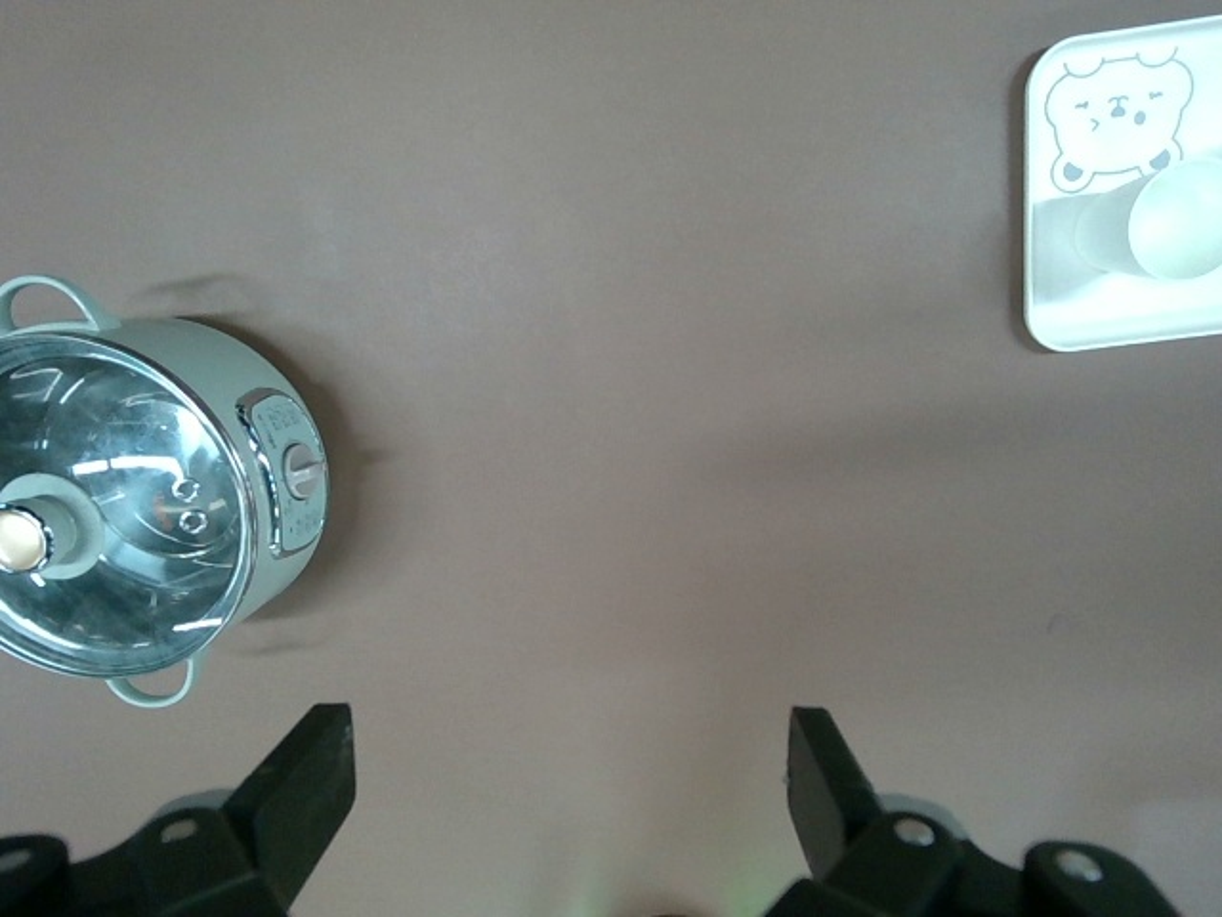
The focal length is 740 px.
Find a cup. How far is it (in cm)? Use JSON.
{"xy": [1156, 228], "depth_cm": 50.5}
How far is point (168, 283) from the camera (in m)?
0.589
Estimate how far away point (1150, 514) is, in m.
0.603
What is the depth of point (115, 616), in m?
0.528
